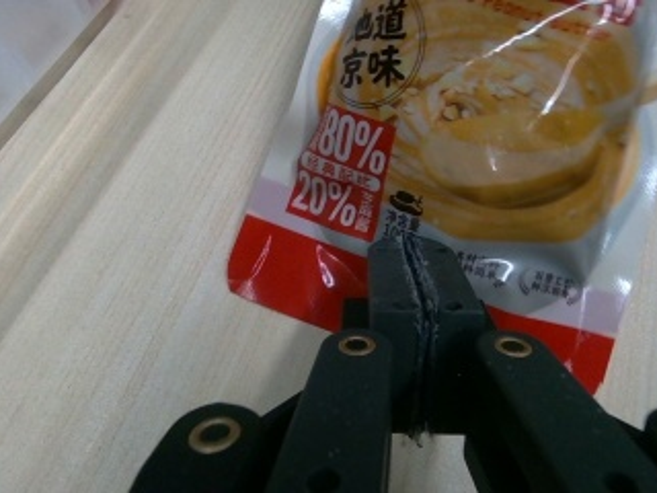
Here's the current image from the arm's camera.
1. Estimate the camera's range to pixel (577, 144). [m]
Maybe 0.100 m.
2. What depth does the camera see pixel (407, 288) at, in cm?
Maybe 7.9 cm.
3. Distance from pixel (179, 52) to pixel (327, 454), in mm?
Roughly 132 mm.
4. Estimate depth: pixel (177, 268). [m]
Approximately 0.116 m.
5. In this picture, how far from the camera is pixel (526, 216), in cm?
Approximately 10.2 cm.
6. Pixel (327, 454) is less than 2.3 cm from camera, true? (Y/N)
N
